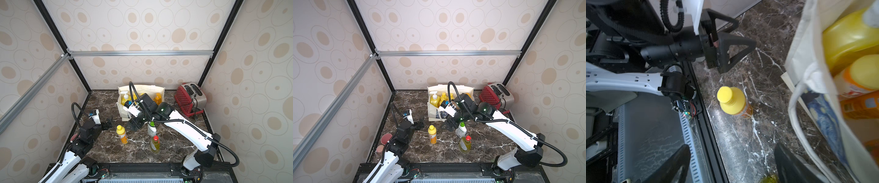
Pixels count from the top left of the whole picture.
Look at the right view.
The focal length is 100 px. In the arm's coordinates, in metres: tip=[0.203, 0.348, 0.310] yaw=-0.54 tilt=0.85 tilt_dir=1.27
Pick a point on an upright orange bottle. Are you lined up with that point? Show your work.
Upright orange bottle: at (734, 103)
Spot straight below the gripper: (754, 136)
Gap right in the picture ≈ -0.018 m
Gap up in the picture ≈ 0.059 m
Picture right, in the arm's axes = (cos(yaw), sin(yaw)) = (cos(-0.54), sin(-0.54)) = (0.858, -0.514)
Picture up, in the arm's axes = (-sin(yaw), cos(yaw)) = (0.514, 0.858)
Move = gap right × picture right + gap up × picture up = -0.018 × (0.858, -0.514) + 0.059 × (0.514, 0.858) = (0.015, 0.060) m
New position = tip + move = (0.203, 0.348) + (0.015, 0.060) = (0.218, 0.408) m
Length of the move = √(0.015² + 0.060²) = 0.062 m
Lined up (within 0.02 m)? 0.062 ≥ 0.02, so no
